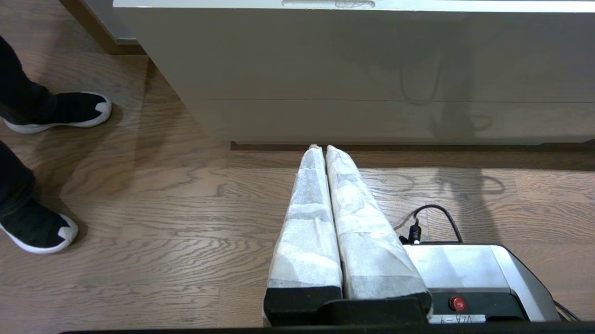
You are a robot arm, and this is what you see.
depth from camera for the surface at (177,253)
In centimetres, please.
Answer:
Estimated at 89.4 cm.
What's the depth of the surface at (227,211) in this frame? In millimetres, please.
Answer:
About 931 mm from the camera.
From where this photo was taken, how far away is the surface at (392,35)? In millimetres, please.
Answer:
Looks like 447 mm.
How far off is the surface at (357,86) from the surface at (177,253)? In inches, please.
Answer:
Somewhere around 27.4 in.
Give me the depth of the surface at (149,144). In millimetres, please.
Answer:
That's 983 mm.
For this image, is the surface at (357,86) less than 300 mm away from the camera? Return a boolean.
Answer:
False
